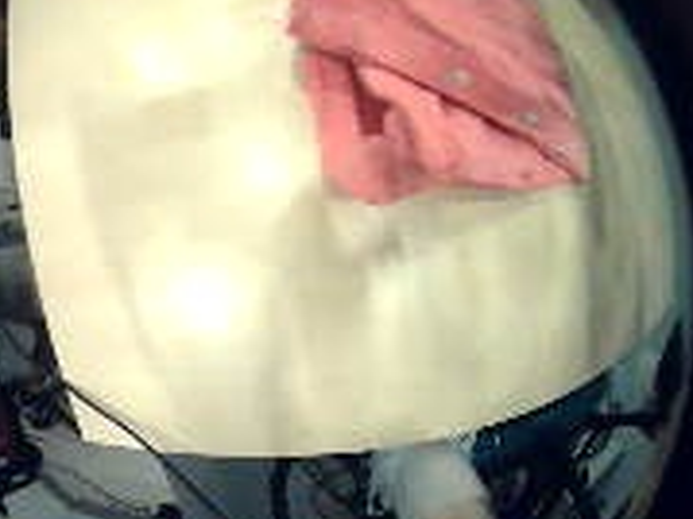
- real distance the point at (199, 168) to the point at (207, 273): 3.7in.
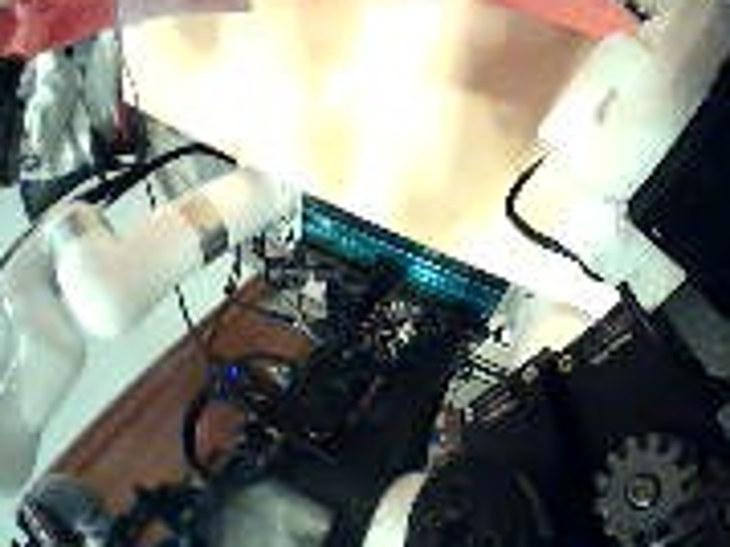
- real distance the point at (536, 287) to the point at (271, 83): 15.0in.
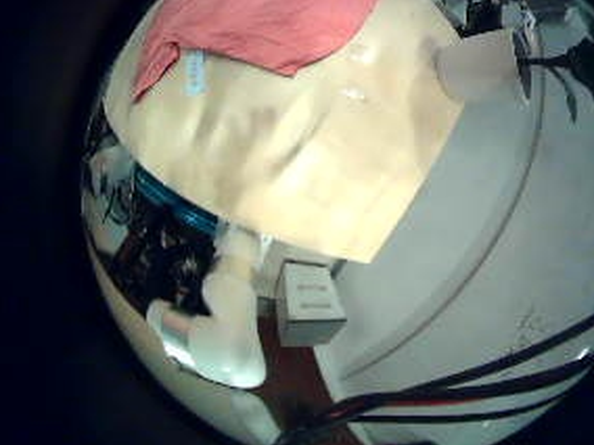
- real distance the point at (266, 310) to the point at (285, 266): 27.1in.
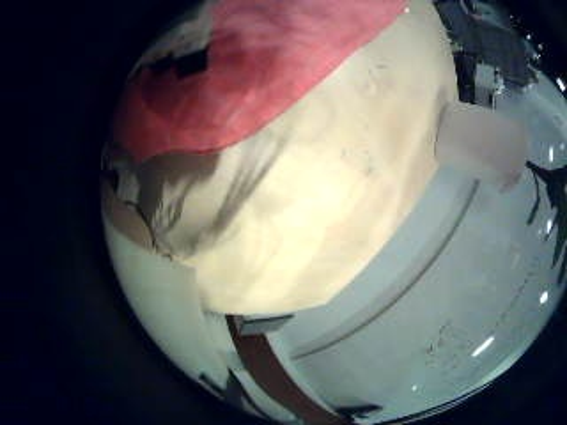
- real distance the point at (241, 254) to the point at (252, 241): 0.9in.
